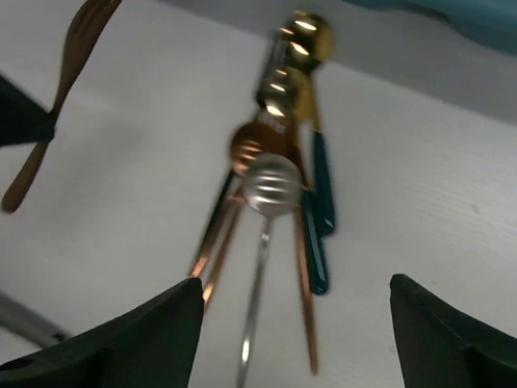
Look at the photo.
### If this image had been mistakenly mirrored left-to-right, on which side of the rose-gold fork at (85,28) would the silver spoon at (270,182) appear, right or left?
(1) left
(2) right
(1) left

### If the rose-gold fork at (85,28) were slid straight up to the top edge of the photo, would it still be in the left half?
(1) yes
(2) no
(1) yes

